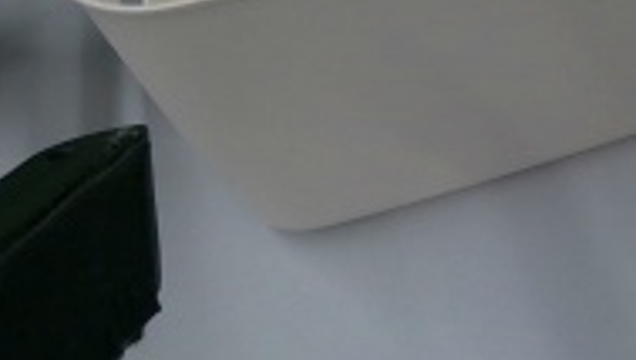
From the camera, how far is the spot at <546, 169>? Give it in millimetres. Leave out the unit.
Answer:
299
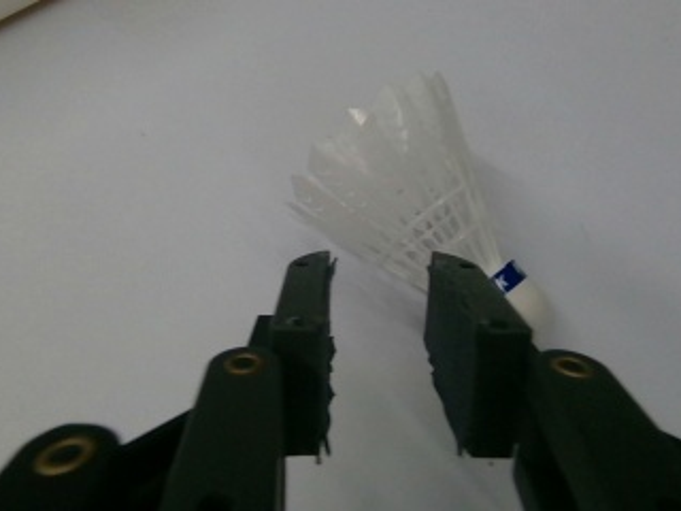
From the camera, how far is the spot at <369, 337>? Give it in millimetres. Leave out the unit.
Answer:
149
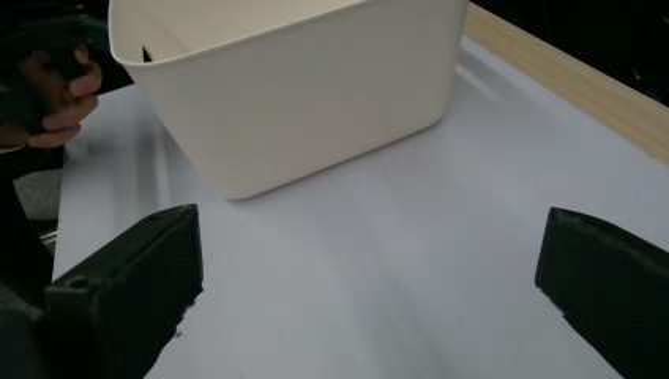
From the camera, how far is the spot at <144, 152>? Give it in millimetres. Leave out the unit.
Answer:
375
